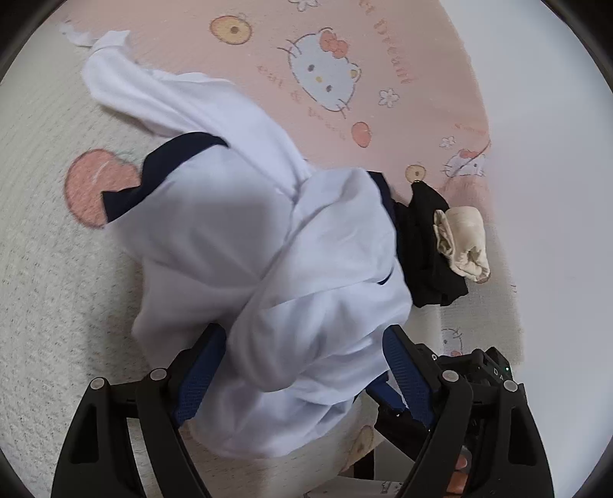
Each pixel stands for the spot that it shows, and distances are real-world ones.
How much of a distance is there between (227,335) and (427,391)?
0.308ft

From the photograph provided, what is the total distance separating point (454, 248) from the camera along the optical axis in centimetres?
36.9

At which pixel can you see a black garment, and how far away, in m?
(428,252), 0.363 m

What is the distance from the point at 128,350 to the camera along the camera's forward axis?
0.283ft

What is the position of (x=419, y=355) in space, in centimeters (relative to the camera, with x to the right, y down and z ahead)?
(4.7, 3.9, 8.4)

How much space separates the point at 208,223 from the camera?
0.359ft

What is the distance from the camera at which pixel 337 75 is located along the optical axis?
1.142 ft

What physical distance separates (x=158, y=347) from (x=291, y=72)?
411 millimetres

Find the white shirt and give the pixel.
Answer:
(245, 245)

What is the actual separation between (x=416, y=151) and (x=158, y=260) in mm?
650

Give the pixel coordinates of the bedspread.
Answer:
[46,313]

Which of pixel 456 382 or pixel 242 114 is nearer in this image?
pixel 456 382

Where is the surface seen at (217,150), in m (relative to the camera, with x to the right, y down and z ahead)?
(-0.047, -0.061, 0.114)

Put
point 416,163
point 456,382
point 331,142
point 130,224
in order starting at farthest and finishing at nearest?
point 416,163 → point 331,142 → point 130,224 → point 456,382

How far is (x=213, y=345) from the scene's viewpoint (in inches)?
3.71

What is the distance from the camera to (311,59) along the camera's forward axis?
0.302 metres

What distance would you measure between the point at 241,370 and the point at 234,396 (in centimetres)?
1.8

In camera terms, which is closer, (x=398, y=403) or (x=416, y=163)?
(x=398, y=403)

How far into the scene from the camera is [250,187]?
0.403ft

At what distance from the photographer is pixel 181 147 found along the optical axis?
0.098m
